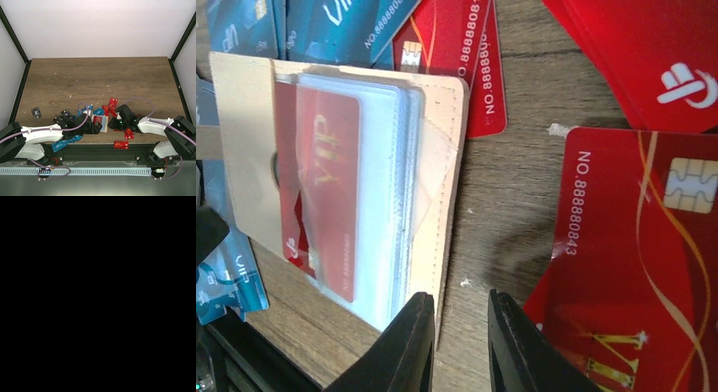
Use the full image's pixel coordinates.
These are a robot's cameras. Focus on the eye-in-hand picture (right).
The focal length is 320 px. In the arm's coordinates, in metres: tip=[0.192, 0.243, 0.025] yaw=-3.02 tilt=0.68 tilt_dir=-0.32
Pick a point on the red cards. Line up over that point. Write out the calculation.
Red cards: at (637, 270)
Where the gripper would land: (485, 293)
Gap right in the picture ≈ 0.044 m
Gap up in the picture ≈ 0.020 m
Picture right, in the arm's axes = (cos(yaw), sin(yaw)) = (cos(-3.02), sin(-3.02)) = (-0.993, -0.121)
Picture up, in the arm's axes = (-sin(yaw), cos(yaw)) = (0.121, -0.993)
Move = gap right × picture right + gap up × picture up = 0.044 × (-0.993, -0.121) + 0.020 × (0.121, -0.993) = (-0.041, -0.025) m
Goal = tip + move = (0.192, 0.243) + (-0.041, -0.025) = (0.151, 0.218) m
Length of the move = √((-0.041)² + (-0.025)²) = 0.048 m
Lined up before moving (within 0.02 m)? 0.048 ≥ 0.02, so no
